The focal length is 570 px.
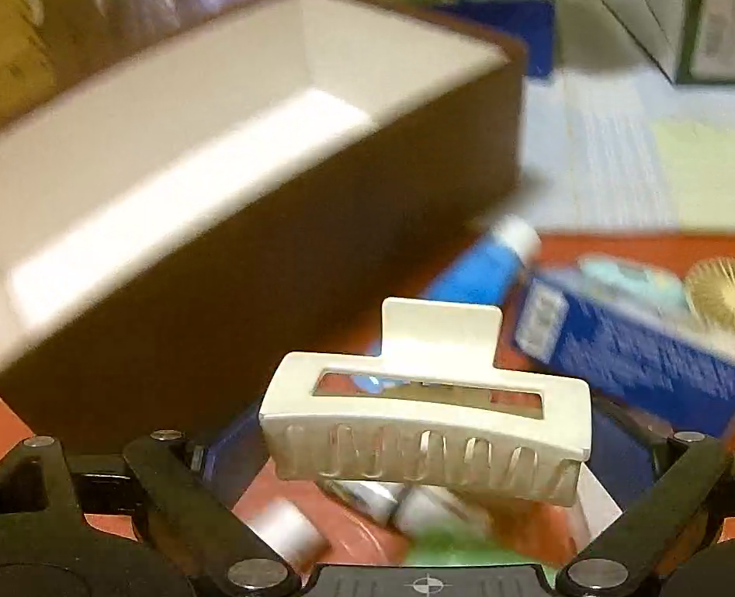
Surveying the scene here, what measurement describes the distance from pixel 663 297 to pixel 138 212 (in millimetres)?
387

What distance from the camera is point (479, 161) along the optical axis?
0.354 meters

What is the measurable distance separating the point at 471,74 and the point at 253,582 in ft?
0.973

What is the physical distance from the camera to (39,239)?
0.417m

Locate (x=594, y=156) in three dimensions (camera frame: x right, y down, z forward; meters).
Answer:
(0.179, -0.112, 0.426)

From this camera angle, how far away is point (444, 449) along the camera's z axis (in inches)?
4.87

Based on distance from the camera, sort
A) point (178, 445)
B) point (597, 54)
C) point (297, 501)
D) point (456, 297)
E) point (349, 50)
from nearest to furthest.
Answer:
1. point (178, 445)
2. point (297, 501)
3. point (456, 297)
4. point (349, 50)
5. point (597, 54)

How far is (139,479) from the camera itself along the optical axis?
0.082 metres

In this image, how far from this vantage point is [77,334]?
0.707 ft

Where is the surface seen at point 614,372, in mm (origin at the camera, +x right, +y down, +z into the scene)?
(112, 35, 249)

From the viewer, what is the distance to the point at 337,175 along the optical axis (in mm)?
275

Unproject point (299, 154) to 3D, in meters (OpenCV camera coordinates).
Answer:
(-0.057, -0.117, 0.466)

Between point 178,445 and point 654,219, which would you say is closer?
point 178,445

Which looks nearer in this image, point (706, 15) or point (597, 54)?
point (706, 15)

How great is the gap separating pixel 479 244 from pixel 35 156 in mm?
335

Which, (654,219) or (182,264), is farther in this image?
(654,219)

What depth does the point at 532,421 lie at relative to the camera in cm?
12.1

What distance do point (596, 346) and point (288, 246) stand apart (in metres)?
0.153

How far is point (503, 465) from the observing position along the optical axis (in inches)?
4.76

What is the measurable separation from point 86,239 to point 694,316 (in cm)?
43.3

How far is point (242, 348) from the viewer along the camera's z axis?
0.293 m

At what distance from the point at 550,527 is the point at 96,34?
4.278 ft

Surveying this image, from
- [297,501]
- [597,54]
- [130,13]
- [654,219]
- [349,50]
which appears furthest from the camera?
[130,13]
